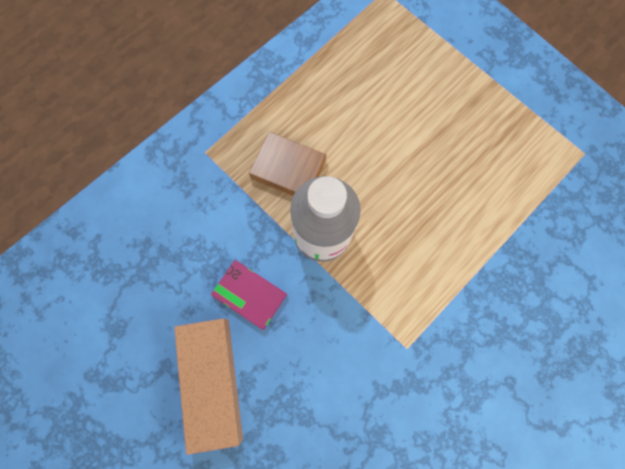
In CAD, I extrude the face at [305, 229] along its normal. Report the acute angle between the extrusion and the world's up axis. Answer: approx. 58°
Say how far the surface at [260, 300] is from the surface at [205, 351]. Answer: approx. 7.1 centimetres
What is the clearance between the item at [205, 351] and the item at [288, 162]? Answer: approx. 14.5 centimetres
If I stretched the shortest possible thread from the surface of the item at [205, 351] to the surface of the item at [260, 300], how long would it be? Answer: approx. 1.1 centimetres
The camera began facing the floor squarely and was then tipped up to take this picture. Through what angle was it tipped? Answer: approx. 13°
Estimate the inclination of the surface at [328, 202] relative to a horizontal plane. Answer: approx. 0°
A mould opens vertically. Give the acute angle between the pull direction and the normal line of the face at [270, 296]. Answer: approx. 0°
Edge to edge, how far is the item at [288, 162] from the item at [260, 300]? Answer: approx. 8.8 centimetres
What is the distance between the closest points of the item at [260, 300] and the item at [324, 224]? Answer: approx. 4.3 centimetres
